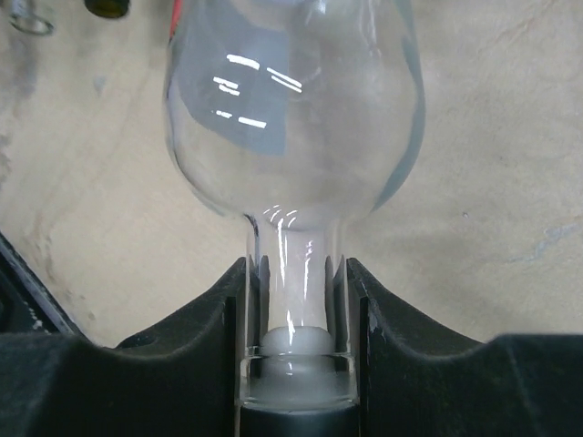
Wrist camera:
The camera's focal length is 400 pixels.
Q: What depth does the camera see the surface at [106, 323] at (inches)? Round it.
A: 12 inches.
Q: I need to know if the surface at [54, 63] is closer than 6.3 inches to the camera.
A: No.
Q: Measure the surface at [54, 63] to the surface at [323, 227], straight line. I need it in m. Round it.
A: 0.35 metres.
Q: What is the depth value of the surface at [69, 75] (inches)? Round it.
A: 14 inches.
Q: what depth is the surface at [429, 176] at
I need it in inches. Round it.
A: 8 inches.
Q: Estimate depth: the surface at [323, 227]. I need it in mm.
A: 130 millimetres.
